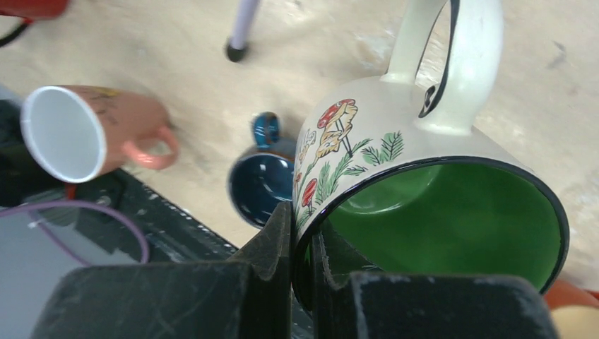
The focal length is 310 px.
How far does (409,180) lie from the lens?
0.176 m

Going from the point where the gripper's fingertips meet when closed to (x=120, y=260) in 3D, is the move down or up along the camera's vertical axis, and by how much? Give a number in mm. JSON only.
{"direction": "down", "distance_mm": 94}

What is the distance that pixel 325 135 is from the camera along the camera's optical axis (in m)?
0.132

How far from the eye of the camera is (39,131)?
10.55 inches

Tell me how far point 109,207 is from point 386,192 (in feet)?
1.198

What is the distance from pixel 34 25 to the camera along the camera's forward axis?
0.348 meters

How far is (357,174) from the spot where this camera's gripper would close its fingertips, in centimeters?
5.9

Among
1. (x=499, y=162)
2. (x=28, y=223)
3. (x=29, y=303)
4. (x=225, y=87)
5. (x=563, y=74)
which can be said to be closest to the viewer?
(x=499, y=162)

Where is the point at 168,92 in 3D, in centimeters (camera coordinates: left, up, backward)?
(14.9, 8.8, -33.3)

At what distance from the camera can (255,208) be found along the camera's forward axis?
0.296 m

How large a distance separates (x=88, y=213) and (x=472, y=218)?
45.3 centimetres

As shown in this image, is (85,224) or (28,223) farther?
(28,223)

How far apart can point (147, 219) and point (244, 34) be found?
0.882 ft

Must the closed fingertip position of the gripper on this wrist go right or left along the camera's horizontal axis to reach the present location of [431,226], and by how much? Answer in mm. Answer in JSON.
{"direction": "right", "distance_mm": 71}

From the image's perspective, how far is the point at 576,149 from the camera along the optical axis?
0.256 m

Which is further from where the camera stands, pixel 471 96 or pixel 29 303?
pixel 29 303

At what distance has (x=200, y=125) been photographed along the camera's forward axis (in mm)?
335

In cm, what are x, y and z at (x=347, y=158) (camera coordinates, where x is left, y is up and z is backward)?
(-1.5, 0.5, -10.8)

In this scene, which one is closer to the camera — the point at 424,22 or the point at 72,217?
the point at 424,22

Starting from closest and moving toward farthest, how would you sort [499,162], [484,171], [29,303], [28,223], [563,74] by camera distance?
[499,162] → [484,171] → [563,74] → [28,223] → [29,303]

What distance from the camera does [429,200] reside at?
0.566 ft

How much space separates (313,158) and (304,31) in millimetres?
198

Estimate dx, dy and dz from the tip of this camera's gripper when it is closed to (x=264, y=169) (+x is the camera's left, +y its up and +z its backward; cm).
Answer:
(3.9, 3.0, -16.4)

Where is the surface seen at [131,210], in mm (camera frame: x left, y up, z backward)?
(224, -47, -392)

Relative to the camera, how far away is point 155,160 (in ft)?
0.883

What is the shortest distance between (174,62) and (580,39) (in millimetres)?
360

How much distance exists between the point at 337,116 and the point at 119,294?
11.7 cm
